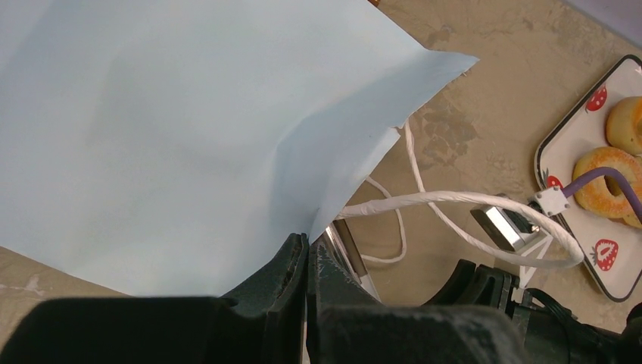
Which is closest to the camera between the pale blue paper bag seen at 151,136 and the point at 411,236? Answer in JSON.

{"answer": "pale blue paper bag seen at 151,136"}

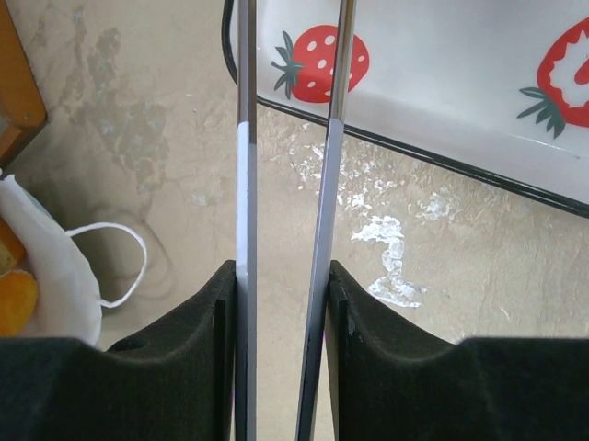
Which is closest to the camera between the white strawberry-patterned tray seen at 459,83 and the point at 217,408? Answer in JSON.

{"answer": "point at 217,408"}

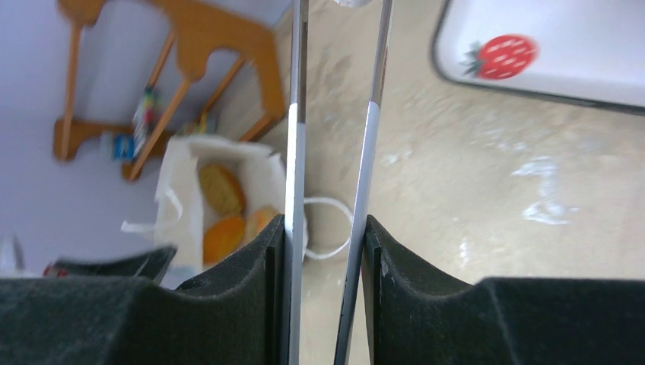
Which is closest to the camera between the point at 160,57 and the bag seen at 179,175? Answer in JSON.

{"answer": "bag seen at 179,175"}

